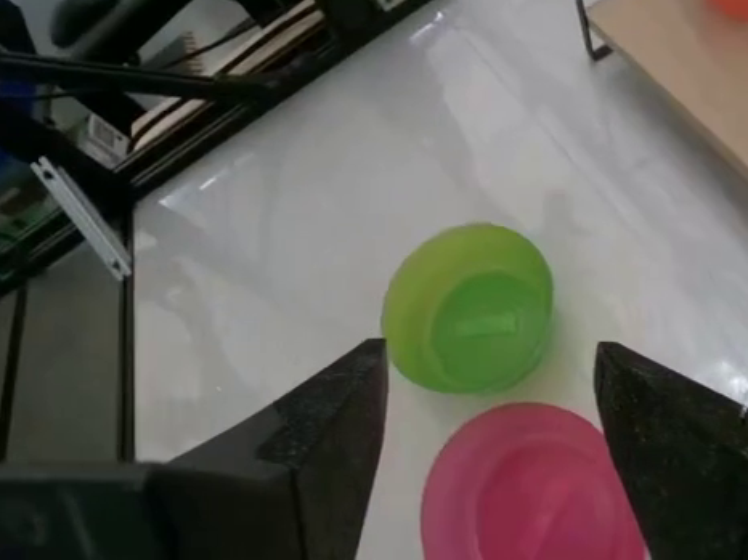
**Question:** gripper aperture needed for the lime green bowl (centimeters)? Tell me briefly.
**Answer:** 11.6 cm

